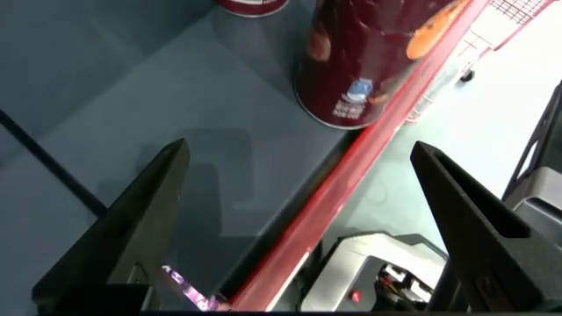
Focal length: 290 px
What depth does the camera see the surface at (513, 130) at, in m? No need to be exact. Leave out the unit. 1.39
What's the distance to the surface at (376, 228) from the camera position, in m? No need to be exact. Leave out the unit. 1.13
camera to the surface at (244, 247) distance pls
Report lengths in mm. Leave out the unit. 161
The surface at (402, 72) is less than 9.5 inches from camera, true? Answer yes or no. yes
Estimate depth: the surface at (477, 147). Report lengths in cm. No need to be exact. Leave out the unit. 131
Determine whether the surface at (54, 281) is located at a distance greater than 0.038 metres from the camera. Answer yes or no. yes
